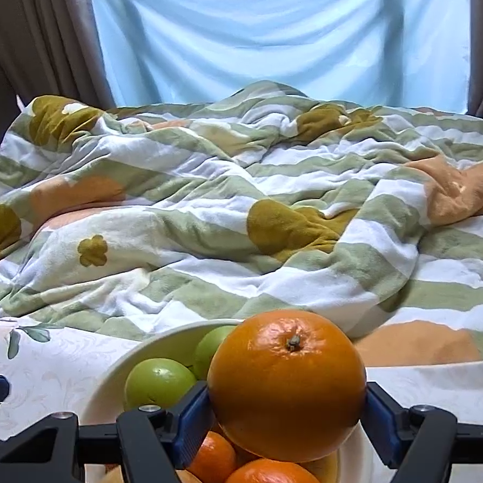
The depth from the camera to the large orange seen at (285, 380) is 112 mm.
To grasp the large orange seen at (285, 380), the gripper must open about 49 mm.
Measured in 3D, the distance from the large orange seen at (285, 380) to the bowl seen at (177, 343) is 188 mm.
